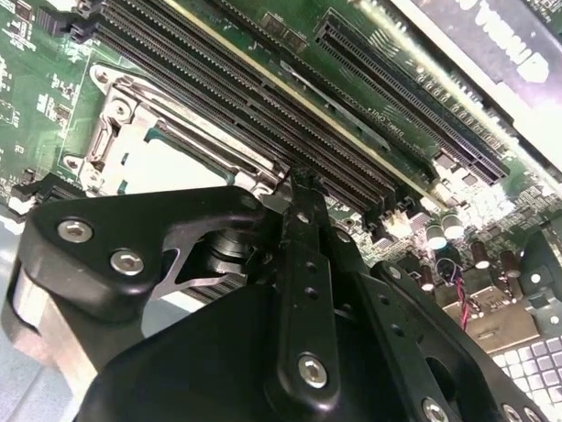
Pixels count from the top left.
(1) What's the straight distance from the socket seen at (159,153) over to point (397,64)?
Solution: About 0.101 m, straight-line.
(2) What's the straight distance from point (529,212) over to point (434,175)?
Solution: About 0.056 m, straight-line.
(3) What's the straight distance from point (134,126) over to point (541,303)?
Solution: About 0.191 m, straight-line.
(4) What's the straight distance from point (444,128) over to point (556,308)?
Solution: About 0.100 m, straight-line.
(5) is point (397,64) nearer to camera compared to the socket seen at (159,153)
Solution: Yes.
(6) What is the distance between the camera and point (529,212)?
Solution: The camera is 0.159 m from point (529,212).
